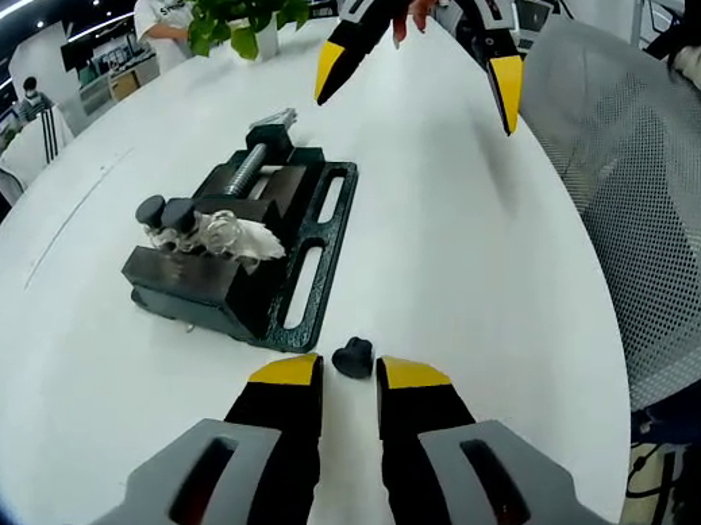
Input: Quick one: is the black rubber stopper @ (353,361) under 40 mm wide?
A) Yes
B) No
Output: A
